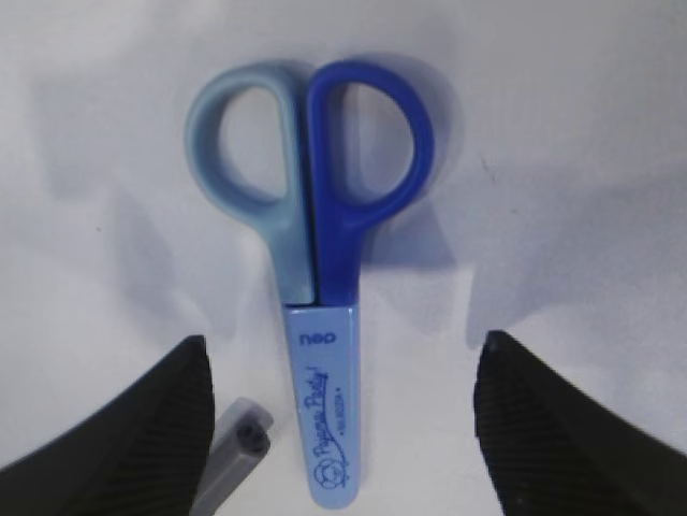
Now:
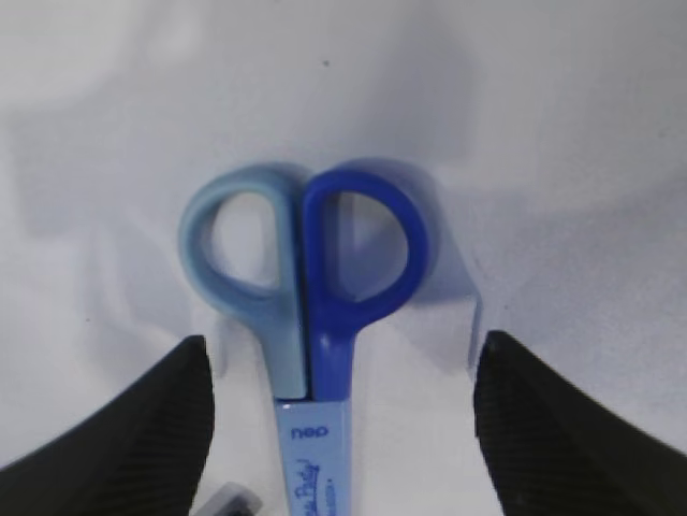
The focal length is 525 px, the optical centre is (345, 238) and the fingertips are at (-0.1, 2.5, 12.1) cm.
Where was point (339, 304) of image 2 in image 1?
[346, 206]
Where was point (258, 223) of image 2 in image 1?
[264, 124]
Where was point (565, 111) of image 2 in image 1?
out of view
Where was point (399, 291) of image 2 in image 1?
[404, 191]
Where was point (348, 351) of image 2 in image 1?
[355, 254]
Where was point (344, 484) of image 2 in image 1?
[352, 394]
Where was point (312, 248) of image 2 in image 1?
[318, 145]
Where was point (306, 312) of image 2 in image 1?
[312, 212]
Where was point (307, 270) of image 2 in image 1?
[313, 169]
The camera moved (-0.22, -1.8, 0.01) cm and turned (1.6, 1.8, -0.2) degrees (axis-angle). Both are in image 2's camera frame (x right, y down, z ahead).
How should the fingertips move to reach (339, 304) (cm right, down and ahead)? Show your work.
In image 1: (346, 206)
Lens distortion: small
Without the rotation = (346, 206) rotated by (-1.6, -1.8, 0.2) degrees = (330, 221)
Parallax in y = 221 - 304 = -83 px
Pixels from centre = 221 - 238 = -17 px
Depth = (focal length * move down - pixels from centre * move ahead) / parallax = (525 * (-1.8) - (-17) * 0.01) / (-83) = (-945 - (-0.17)) / (-83) = -944.83 / (-83) = 11.4 cm
Right of the camera = (x - centre x) * depth / focal length = (339 - 345) * 11.4 / 525 = -0.1 cm
Down from the camera = (y - centre y) * depth / focal length = (304 - 238) * 11.4 / 525 = 1.4 cm
From the fingertips = (right, down, depth) - fingertips = (-0.1, 1.4, 11.4) - (-0.1, 2.5, 12.1) = (0.0, -1.1, -0.7) cm
If I closed now, would that point be between the fingertips? maybe
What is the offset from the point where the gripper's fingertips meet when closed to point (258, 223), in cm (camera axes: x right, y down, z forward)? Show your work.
In image 1: (264, 124)
Lens distortion: small
Without the rotation = (264, 124) rotated by (-1.6, -1.8, 0.2) degrees = (248, 138)
Parallax in y = 138 - 223 = -85 px
Pixels from centre = 138 - 238 = -100 px
Depth = (focal length * move down - pixels from centre * move ahead) / parallax = (525 * (-1.8) - (-100) * 0.01) / (-85) = (-945 - (-1)) / (-85) = -944 / (-85) = 11.1 cm
Right of the camera = (x - centre x) * depth / focal length = (258 - 345) * 11.1 / 525 = -1.8 cm
Down from the camera = (y - centre y) * depth / focal length = (223 - 238) * 11.1 / 525 = -0.3 cm
From the fingertips = (right, down, depth) - fingertips = (-1.8, -0.3, 11.1) - (-0.1, 2.5, 12.1) = (-1.7, -2.8, -1.0) cm
If I closed now, would that point be between the fingertips? no
